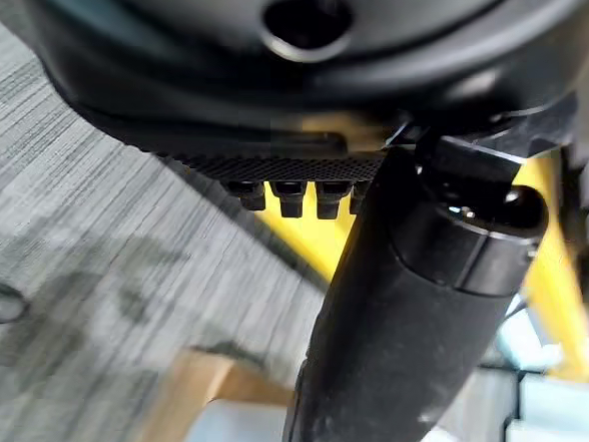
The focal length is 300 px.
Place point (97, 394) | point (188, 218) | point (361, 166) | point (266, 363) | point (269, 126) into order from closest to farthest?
point (269, 126) → point (361, 166) → point (97, 394) → point (188, 218) → point (266, 363)

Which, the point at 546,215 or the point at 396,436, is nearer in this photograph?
the point at 546,215

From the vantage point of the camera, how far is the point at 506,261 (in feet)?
0.220

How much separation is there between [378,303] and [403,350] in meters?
0.016

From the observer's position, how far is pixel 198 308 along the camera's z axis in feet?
2.308

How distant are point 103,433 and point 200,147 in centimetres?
70.9

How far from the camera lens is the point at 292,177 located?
10.8cm

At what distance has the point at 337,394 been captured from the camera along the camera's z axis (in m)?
0.098

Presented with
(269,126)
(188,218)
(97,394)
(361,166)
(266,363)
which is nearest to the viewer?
(269,126)

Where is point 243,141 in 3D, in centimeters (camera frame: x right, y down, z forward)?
(-1.1, -1.8, 7.1)

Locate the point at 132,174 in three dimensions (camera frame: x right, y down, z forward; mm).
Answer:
(-332, -94, 657)

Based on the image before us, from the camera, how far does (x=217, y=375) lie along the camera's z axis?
20.57 inches

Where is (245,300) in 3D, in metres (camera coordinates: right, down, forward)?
(-0.125, 0.205, 0.786)

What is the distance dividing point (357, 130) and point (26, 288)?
0.661 metres

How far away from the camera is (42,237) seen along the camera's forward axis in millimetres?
550

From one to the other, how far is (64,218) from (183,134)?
633 mm

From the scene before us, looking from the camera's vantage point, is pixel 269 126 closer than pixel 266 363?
Yes

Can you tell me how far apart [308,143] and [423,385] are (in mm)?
77

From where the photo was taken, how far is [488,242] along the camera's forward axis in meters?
0.066

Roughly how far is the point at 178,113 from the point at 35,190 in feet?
2.115

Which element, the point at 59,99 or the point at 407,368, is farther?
the point at 59,99

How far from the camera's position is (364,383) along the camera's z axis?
0.092 metres

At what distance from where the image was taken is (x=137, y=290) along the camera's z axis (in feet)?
2.067
